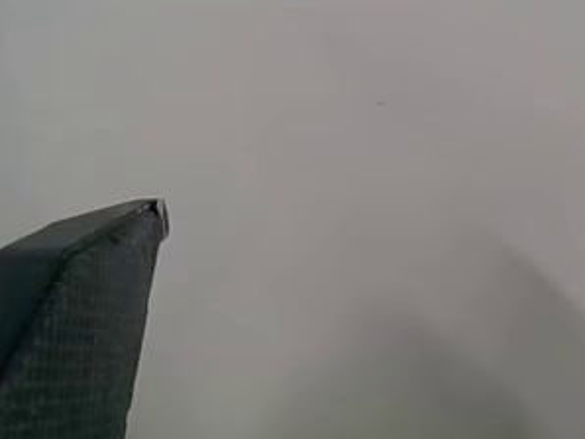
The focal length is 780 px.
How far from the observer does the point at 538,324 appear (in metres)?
0.124

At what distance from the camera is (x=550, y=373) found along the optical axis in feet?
0.381

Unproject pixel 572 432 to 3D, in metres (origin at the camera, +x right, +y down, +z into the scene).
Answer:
(0.040, 0.031, 0.108)

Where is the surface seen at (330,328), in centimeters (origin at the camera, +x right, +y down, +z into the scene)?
(0.6, 1.8, 12.6)

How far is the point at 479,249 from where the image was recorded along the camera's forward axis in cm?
13.8

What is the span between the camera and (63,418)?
0.075 metres

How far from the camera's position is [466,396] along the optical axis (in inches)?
4.53

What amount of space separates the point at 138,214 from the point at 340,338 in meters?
0.042

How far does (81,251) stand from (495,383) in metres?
0.067

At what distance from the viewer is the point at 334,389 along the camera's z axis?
0.385 ft

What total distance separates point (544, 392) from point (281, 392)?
4.0 centimetres

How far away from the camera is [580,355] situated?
0.118m

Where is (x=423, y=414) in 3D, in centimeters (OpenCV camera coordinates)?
(1.9, 2.9, 11.4)

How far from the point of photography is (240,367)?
0.120m

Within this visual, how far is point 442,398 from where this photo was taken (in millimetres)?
115
